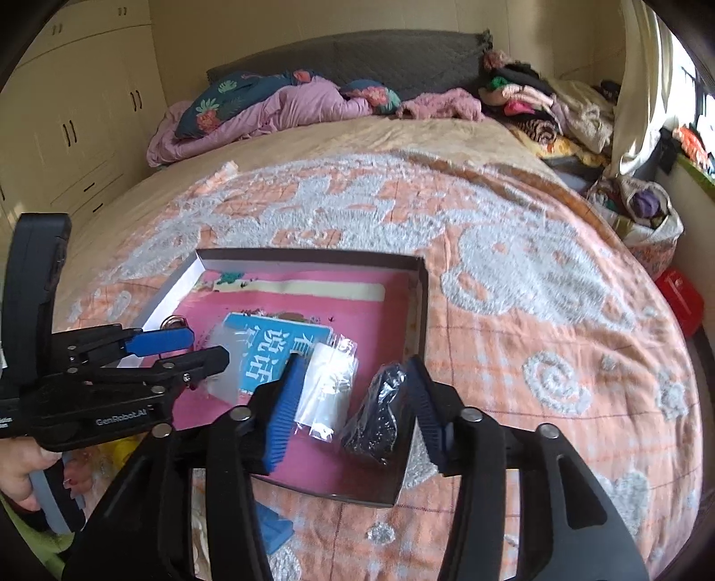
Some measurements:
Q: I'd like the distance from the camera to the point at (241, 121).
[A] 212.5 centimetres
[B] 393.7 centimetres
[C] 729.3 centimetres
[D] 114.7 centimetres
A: [D]
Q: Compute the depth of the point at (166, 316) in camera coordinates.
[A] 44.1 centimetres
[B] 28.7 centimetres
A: [B]
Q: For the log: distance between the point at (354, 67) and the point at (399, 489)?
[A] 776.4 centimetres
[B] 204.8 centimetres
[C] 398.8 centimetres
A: [B]
